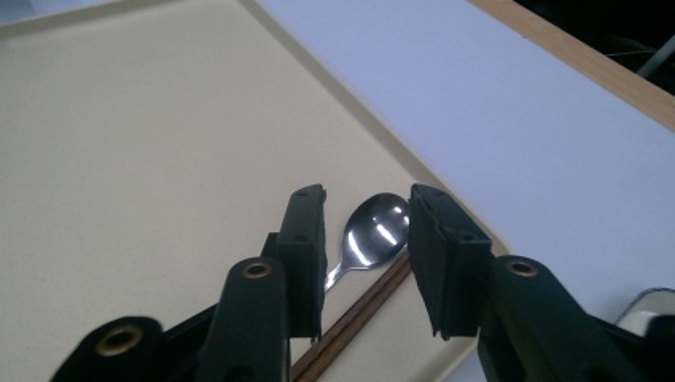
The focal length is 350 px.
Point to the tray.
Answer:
(159,159)

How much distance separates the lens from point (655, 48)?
4.695ft

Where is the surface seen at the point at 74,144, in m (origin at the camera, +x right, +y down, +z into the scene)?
(-0.173, -0.031, 0.226)

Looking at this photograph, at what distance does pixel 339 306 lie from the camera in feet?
0.616

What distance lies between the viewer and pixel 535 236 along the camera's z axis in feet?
0.748

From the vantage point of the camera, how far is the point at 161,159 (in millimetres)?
226

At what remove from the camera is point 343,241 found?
202 millimetres

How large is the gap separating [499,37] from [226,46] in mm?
270

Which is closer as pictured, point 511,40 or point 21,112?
point 21,112

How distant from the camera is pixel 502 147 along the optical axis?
270 millimetres

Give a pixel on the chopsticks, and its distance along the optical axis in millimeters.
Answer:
(358, 314), 179 millimeters

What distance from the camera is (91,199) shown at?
20.6 cm

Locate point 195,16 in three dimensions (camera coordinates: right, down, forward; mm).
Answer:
(-130, -160, 315)

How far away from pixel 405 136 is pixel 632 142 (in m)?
0.197

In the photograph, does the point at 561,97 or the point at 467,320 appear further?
the point at 561,97

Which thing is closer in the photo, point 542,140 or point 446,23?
point 542,140

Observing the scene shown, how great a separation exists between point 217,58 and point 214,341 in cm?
28.1

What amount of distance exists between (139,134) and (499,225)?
0.251m

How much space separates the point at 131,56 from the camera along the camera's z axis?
27.8 centimetres
